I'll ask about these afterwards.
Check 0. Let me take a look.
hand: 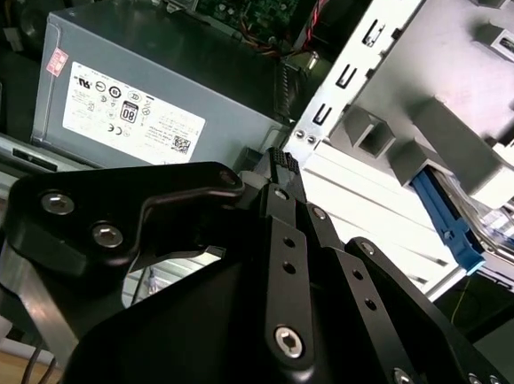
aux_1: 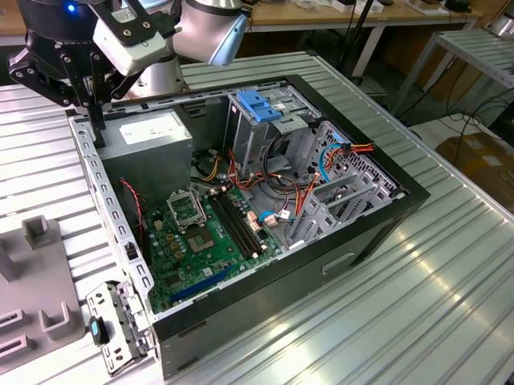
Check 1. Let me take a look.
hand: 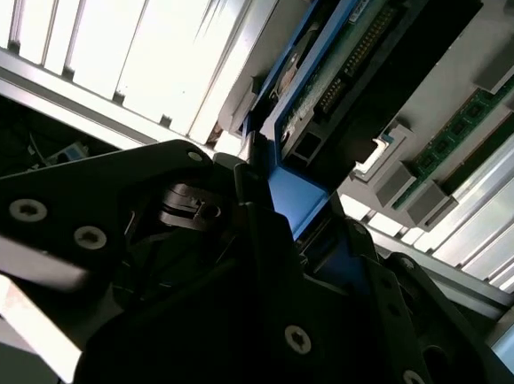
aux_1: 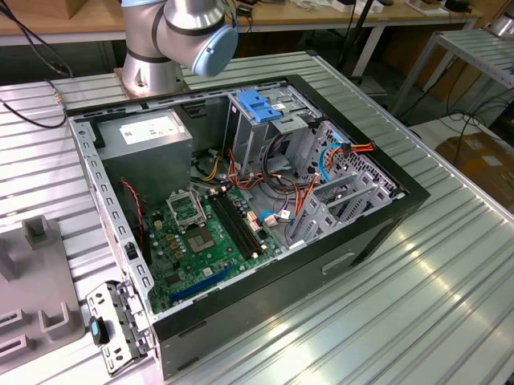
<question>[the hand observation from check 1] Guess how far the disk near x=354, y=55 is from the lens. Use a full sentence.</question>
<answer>The distance between the lens and the disk near x=354, y=55 is 11.0 centimetres.</answer>
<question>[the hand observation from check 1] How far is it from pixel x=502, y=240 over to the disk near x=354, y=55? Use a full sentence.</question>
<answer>distance from pixel x=502, y=240 to the disk near x=354, y=55 is roughly 32.0 centimetres</answer>
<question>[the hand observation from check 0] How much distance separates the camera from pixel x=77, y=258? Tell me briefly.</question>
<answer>The camera sees pixel x=77, y=258 at a depth of 6.6 centimetres.</answer>
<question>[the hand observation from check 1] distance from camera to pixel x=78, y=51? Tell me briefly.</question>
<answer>The distance between the lens and pixel x=78, y=51 is 25.5 centimetres.</answer>
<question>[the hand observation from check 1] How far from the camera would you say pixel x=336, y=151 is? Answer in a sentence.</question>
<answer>The distance from the camera to pixel x=336, y=151 comes out to 11.7 centimetres.</answer>
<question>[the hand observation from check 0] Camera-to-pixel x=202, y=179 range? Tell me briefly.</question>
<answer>Pixel x=202, y=179 is at a depth of 10.7 centimetres.</answer>
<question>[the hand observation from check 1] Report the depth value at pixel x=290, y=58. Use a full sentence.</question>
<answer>Seen from the camera, pixel x=290, y=58 lies at a depth of 20.2 centimetres.</answer>
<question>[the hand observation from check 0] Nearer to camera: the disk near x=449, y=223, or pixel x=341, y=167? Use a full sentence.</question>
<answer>Measured from the camera, the closer of the disk near x=449, y=223 and pixel x=341, y=167 is the disk near x=449, y=223.</answer>
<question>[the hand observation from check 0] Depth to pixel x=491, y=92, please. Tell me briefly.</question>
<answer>The scene depth at pixel x=491, y=92 is 33.4 centimetres.</answer>
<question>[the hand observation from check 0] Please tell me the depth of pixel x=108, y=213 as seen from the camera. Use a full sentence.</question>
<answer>The estimated depth of pixel x=108, y=213 from the camera is 7.8 centimetres.</answer>
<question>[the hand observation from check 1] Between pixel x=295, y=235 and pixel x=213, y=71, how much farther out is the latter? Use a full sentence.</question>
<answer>From the camera, pixel x=213, y=71 is more distant than pixel x=295, y=235 by 12.9 centimetres.</answer>
